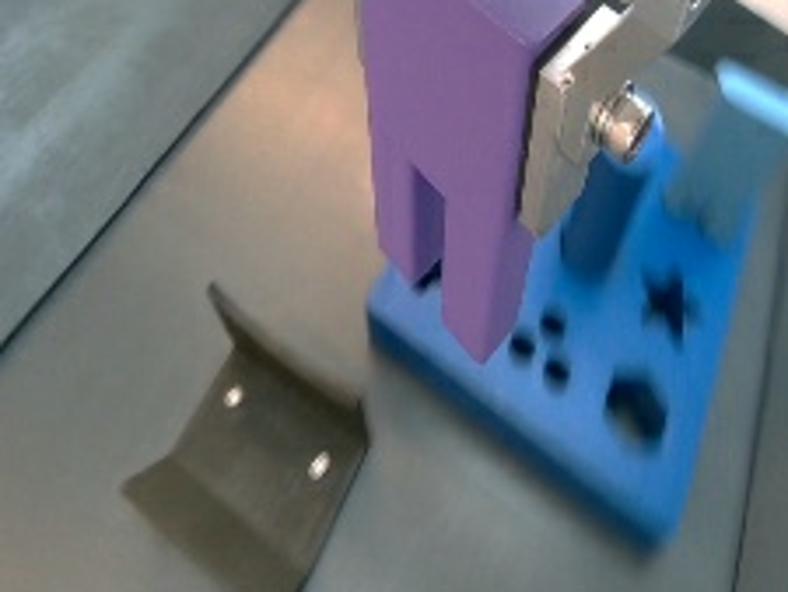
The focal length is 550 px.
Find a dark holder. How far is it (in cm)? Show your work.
Position in the image: (257, 481)
Endpoints: (186, 425), (342, 497)
Apparent size = sqrt((342 - 186)^2 + (497 - 425)^2) = 172 px
Real size ≈ 12.0 cm
Distance from the camera = focal length * real size / apparent size = 550 * 12.0 / 172 = 38.4 cm
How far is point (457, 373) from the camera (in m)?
0.369
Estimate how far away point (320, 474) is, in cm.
37.6
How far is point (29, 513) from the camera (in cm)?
36.8
